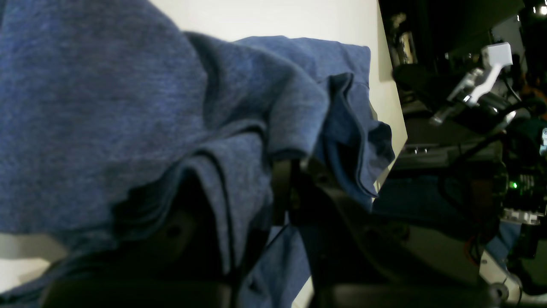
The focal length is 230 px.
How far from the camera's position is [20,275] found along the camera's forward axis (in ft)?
0.313

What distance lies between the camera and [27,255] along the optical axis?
0.095 meters

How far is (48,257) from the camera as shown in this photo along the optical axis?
0.323ft

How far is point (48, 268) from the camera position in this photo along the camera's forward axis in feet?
0.322

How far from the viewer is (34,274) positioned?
0.317 ft

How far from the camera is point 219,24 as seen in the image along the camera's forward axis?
19.0 cm
